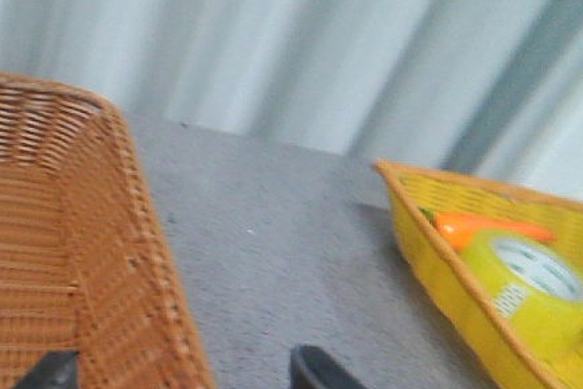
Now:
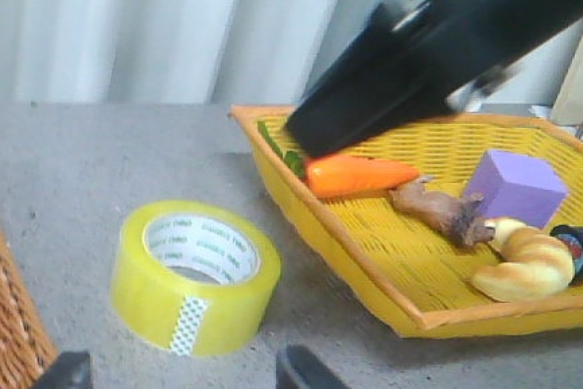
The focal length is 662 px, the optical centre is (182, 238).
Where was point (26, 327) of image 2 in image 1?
[174, 307]
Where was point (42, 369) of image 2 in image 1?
[184, 346]
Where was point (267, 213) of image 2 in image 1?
[396, 267]
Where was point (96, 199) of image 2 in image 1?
[231, 219]
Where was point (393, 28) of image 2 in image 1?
moved
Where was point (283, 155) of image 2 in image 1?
[423, 213]
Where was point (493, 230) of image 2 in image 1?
out of view
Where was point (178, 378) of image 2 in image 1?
out of view
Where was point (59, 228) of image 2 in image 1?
[195, 237]
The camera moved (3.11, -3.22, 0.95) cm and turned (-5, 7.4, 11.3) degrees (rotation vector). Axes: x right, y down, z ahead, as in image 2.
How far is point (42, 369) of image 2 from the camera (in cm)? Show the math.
In image 1: (184, 346)
Lens distortion: small
With the camera's turn undone = (184, 346) rotated by (5, -7.4, -11.3) degrees = (114, 294)
Disparity in y = 294 − 369 = -75 px
Pixels from centre = 294 − 238 = 56 px
Depth = (focal length × move down − pixels from centre × move ahead) / disparity = (662 × (-3.22) − 56 × 0.95) / (-75) = (-2131.64 − 53.2) / (-75) = -2184.84 / (-75) = 29.1 cm
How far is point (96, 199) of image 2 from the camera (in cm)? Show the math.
In image 1: (231, 219)
Lens distortion: small
With the camera's turn undone = (231, 219) rotated by (5, -7.4, -11.3) degrees = (135, 160)
Disparity in x = 135 − 96 = 39 px
Pixels from centre = 135 − 182 = -47 px
Depth = (focal length × move right − pixels from centre × move ahead) / disparity = (662 × 3.11 − (-47) × 0.95) / 39 = (2058.82 − (-44.65)) / 39 = 2103.47 / 39 = 53.9 cm
